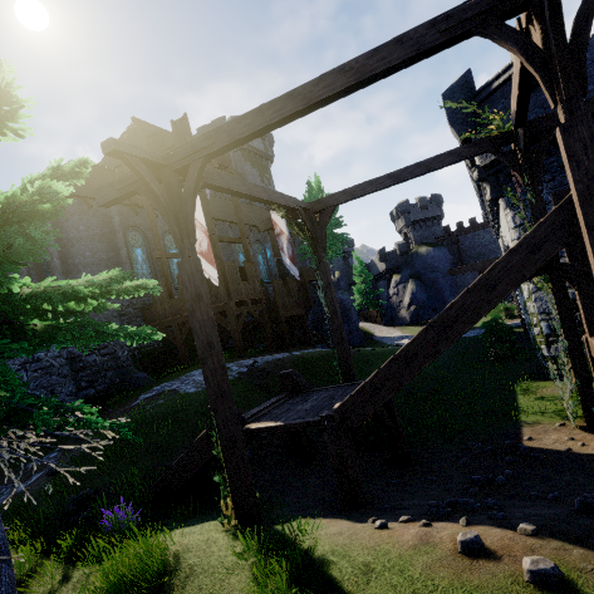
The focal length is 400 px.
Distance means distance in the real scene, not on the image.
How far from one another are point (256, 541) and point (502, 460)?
638 centimetres

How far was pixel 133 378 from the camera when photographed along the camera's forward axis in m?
20.7

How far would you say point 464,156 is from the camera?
1022 cm

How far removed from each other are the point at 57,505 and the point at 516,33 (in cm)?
1290

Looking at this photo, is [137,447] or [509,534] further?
[137,447]

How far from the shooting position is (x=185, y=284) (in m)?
7.31

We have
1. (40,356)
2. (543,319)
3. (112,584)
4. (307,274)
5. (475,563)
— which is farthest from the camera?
(307,274)

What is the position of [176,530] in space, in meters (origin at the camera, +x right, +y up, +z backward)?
(-2.01, -3.98, -7.09)

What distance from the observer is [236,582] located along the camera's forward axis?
5.36 metres

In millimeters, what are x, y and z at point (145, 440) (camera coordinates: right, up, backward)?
(-4425, -4243, -12442)

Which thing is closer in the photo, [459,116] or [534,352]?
[459,116]

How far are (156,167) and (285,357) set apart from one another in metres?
13.6

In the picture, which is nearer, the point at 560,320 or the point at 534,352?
the point at 560,320

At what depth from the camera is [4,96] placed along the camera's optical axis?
5.62 m

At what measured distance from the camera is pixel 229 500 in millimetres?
7080

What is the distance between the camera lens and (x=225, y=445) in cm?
714

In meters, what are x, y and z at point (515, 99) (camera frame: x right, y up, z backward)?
(4.28, 3.85, -7.44)

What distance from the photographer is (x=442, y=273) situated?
53431mm

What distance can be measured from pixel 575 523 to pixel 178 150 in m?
8.09

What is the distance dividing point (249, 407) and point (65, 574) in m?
7.60

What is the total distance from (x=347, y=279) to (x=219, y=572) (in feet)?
229

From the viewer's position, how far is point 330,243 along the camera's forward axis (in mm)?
42243

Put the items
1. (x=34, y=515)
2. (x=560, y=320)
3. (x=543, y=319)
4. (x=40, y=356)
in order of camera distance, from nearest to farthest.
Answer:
(x=560, y=320), (x=34, y=515), (x=543, y=319), (x=40, y=356)
